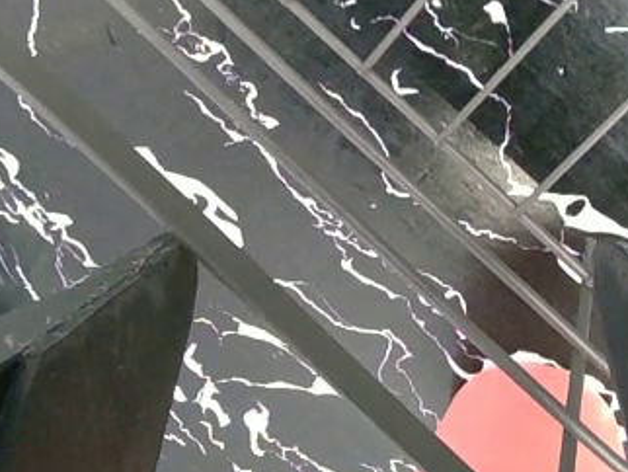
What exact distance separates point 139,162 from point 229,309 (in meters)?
0.149

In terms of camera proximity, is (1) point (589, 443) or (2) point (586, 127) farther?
(2) point (586, 127)

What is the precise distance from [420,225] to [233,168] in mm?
68

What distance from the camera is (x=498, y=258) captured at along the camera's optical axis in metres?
0.247

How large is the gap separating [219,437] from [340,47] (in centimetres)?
16.5

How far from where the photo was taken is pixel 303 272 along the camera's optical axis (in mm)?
274

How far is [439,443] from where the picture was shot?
0.148 meters

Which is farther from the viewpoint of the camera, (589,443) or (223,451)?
(223,451)

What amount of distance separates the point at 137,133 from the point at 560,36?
0.150 meters

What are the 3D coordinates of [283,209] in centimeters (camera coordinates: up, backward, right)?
(1.0, -26.8, -1.0)

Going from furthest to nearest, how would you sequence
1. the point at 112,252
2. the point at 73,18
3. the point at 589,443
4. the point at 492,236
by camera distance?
the point at 112,252 > the point at 73,18 > the point at 492,236 > the point at 589,443

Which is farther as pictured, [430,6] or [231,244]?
[430,6]

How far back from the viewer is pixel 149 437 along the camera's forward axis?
5.15 inches

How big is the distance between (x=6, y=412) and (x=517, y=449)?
163 mm

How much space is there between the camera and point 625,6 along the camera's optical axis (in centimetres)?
20.5

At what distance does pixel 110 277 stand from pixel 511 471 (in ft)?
0.432

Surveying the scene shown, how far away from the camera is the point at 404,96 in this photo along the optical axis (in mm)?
238

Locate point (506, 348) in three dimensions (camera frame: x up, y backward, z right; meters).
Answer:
(-0.038, -0.258, 0.066)

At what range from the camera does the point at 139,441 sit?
12.7 centimetres

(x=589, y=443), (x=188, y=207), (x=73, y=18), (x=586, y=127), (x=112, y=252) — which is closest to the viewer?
(x=188, y=207)

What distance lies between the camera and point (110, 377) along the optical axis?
11.3 centimetres

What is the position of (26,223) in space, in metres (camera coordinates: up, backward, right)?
(0.006, -0.308, -0.110)

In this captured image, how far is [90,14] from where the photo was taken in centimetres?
26.5
